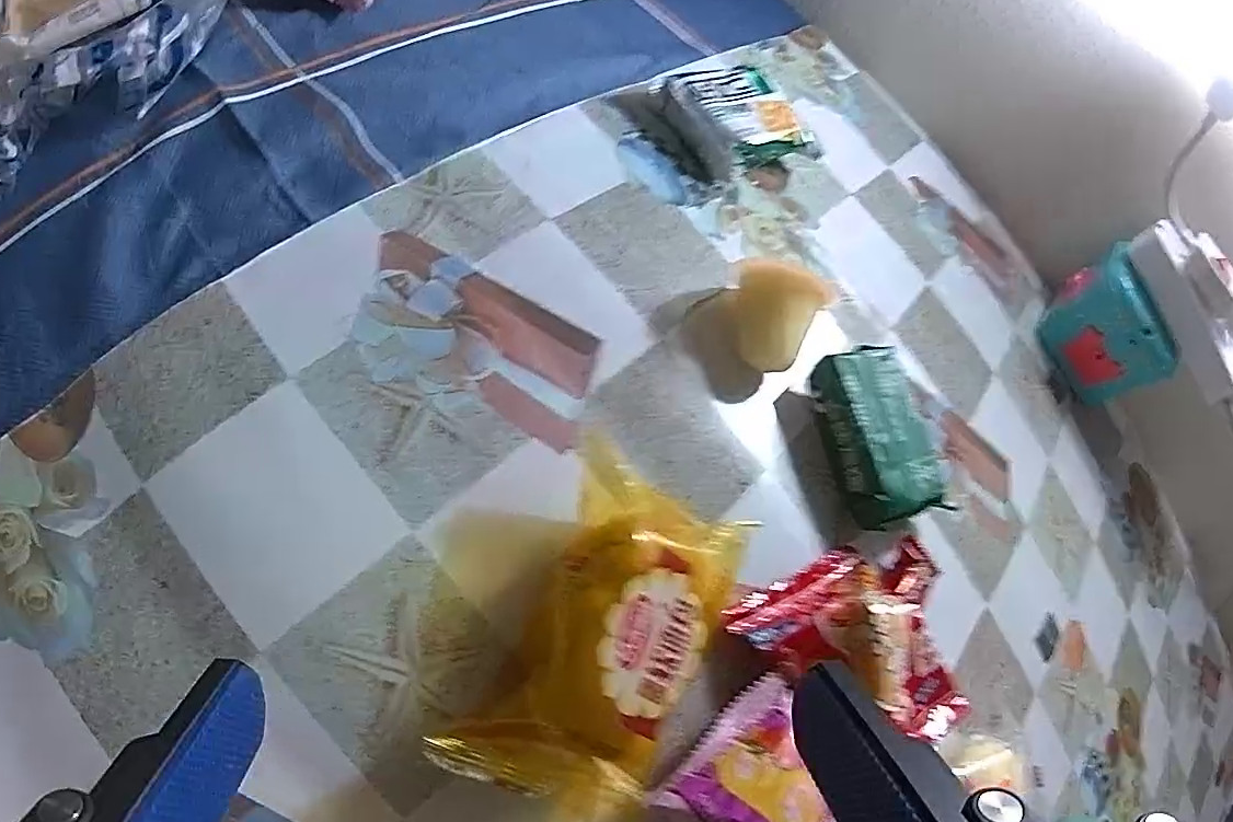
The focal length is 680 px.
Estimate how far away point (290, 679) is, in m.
0.188
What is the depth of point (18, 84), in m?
0.165
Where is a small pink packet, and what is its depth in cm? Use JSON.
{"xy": [742, 797], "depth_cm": 18.1}
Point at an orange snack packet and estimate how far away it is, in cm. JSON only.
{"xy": [626, 614], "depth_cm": 17.5}
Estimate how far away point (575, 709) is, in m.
0.168
